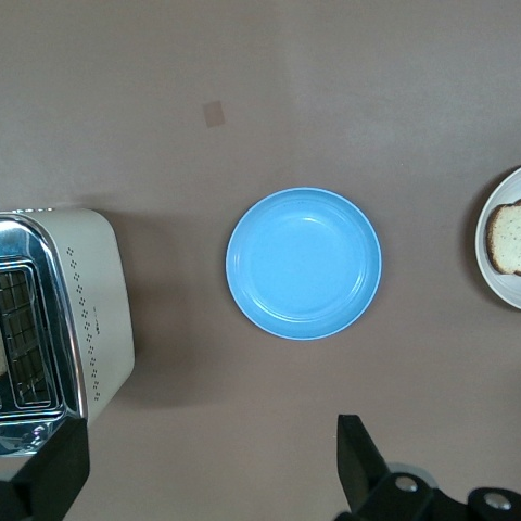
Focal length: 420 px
So if I just push forward from here, do I pass within 5 cm of the blue plate at 305,250? Reply YES or NO.
Answer: NO
Does the toaster at 49,268 lie on the left-hand or right-hand side of the gripper?
Answer: left
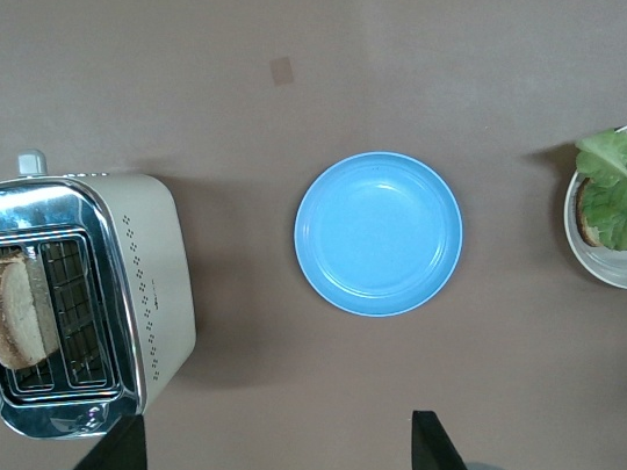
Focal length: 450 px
Does the toaster at 101,233 lie on the left-hand or right-hand side of the gripper?
Answer: left
